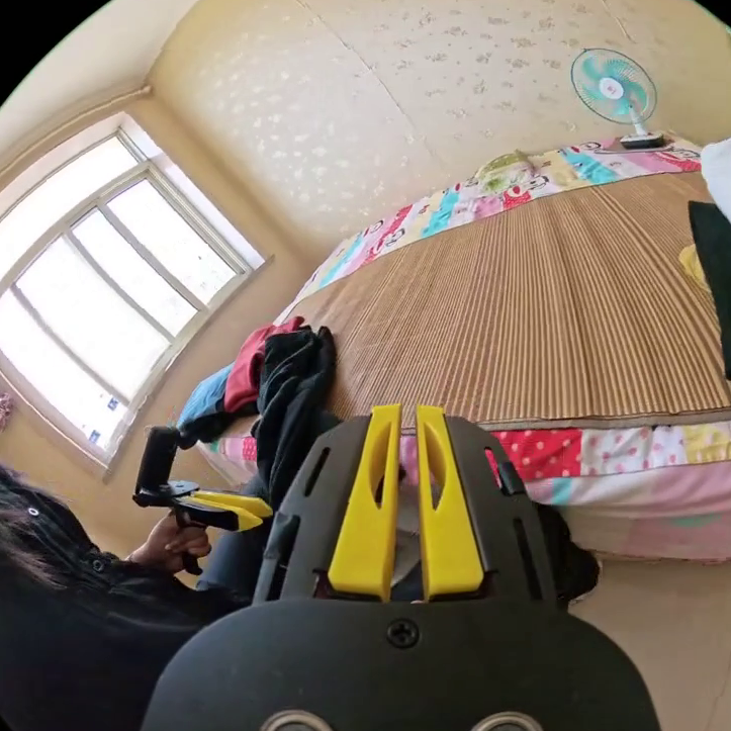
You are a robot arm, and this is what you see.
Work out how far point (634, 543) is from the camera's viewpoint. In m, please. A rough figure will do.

0.22 metres

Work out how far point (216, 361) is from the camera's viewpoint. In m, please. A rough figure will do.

1.70 metres

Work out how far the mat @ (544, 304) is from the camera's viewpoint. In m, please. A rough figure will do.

0.38 metres

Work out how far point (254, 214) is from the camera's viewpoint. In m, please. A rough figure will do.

1.97 metres

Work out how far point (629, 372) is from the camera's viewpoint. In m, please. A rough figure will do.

0.22 metres

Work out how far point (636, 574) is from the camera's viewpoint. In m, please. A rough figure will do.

0.39 metres

